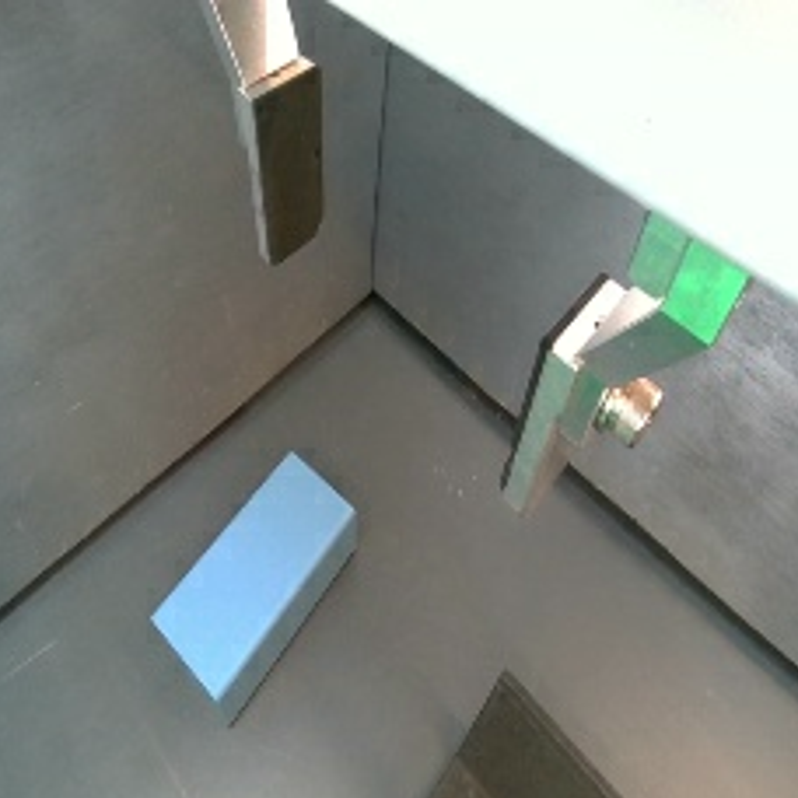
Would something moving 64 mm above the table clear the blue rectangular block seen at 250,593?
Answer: yep
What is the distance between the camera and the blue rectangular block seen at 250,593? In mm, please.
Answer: 272 mm
